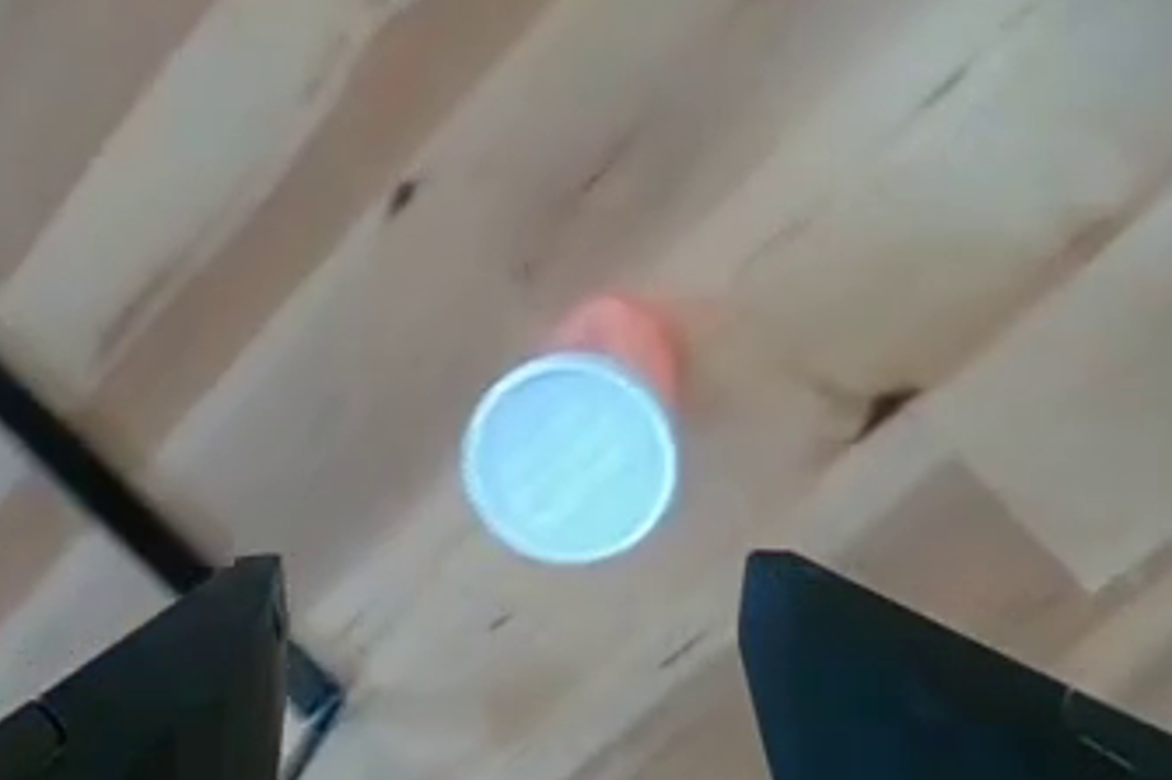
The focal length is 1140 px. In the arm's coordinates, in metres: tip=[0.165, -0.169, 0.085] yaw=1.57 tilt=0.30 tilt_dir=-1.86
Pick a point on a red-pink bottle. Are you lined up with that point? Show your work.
Red-pink bottle: at (575, 456)
Spot straight below the gripper: (594, 471)
Offset right in the picture ≈ -0.002 m
Offset up in the picture ≈ 0.002 m
Picture right, in the arm's axes = (cos(yaw), sin(yaw)) = (cos(1.57), sin(1.57)) = (0.001, 1.000)
Picture up, in the arm's axes = (-sin(yaw), cos(yaw)) = (-1.000, 0.001)
Move = offset right × picture right + offset up × picture up = -0.002 × (0.001, 1.000) + 0.002 × (-1.000, 0.001) = (-0.002, -0.002) m
Target = tip + move = (0.165, -0.169) + (-0.002, -0.002) = (0.163, -0.171) m
Length of the move = √((-0.002)² + (-0.002)²) = 0.003 m
Lined up (within 0.02 m)? 0.003 < 0.02, so yes
